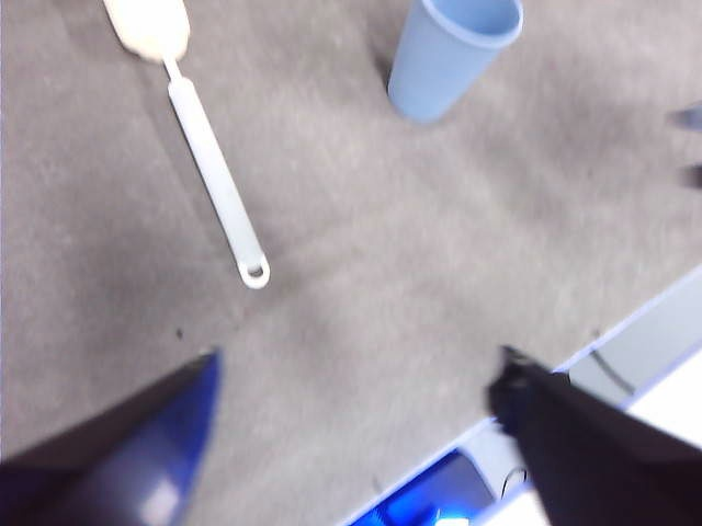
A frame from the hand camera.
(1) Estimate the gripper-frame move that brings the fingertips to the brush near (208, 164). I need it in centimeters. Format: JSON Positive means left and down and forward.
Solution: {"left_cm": 10.7, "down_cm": -1.3, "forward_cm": 24.2}
